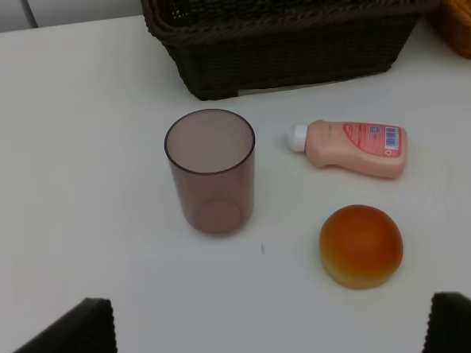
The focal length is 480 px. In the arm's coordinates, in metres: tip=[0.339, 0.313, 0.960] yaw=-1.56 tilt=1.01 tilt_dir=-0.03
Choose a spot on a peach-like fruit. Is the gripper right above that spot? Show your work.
Peach-like fruit: pixel (361, 246)
Where the gripper would land: below the image
Gap right in the image ≈ 0.092 m
Gap up in the image ≈ 0.133 m
Image right, in the arm's axes = (cos(yaw), sin(yaw)) = (cos(-1.56), sin(-1.56)) = (0.011, -1.000)
Image up, in the arm's axes = (-sin(yaw), cos(yaw)) = (1.000, 0.011)
Move = gap right · image right + gap up · image up = 0.092 · (0.011, -1.000) + 0.133 · (1.000, 0.011) = (0.134, -0.091) m
Goal = tip + move = (0.339, 0.313) + (0.134, -0.091) = (0.473, 0.222) m
Length of the move = √(0.134² + (-0.091)²) = 0.162 m
Lined up (within 0.02 m)? 0.162 ≥ 0.02, so no
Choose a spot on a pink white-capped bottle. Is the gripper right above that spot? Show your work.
Pink white-capped bottle: pixel (352, 146)
Where the gripper would land: below the image
Gap right in the image ≈ 0.102 m
Gap up in the image ≈ 0.246 m
Image right, in the arm's axes = (cos(yaw), sin(yaw)) = (cos(-1.56), sin(-1.56)) = (0.011, -1.000)
Image up, in the arm's axes = (-sin(yaw), cos(yaw)) = (1.000, 0.011)
Move = gap right · image right + gap up · image up = 0.102 · (0.011, -1.000) + 0.246 · (1.000, 0.011) = (0.247, -0.099) m
Goal = tip + move = (0.339, 0.313) + (0.247, -0.099) = (0.586, 0.214) m
Length of the move = √(0.247² + (-0.099)²) = 0.266 m
Lined up (within 0.02 m)? 0.266 ≥ 0.02, so no
